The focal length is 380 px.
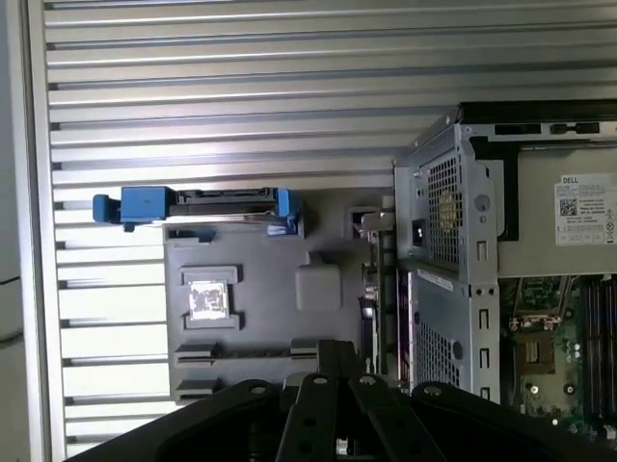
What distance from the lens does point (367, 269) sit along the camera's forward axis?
1.030 ft

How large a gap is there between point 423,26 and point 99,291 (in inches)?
16.56

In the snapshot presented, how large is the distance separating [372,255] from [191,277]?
17.4 cm

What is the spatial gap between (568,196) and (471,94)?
0.195 metres

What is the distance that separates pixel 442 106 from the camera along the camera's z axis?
38.0 centimetres

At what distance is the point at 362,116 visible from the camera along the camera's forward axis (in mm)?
380

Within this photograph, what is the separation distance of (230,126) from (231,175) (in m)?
0.049

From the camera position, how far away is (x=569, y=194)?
0.225 metres

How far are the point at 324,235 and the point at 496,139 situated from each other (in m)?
0.191

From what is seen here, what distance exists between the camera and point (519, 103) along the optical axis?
0.213m

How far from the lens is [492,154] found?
0.212 meters

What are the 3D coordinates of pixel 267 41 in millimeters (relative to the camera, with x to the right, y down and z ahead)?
(-42, -194, 379)

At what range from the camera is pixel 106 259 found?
14.92 inches

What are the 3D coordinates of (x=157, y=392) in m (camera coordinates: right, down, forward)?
(-0.153, 0.158, 0.381)

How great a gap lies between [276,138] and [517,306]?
28.8 centimetres

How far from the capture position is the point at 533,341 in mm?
368

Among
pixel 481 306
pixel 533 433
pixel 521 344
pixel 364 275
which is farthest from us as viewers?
pixel 521 344

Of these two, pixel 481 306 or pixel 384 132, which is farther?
pixel 384 132

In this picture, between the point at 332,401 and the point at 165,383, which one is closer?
the point at 332,401

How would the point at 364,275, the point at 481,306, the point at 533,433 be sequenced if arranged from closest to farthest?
the point at 533,433 → the point at 481,306 → the point at 364,275

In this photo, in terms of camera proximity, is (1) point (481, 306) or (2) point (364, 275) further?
(2) point (364, 275)

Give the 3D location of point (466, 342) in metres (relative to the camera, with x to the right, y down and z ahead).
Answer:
(0.090, 0.061, 0.217)

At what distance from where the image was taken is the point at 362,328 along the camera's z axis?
11.96 inches
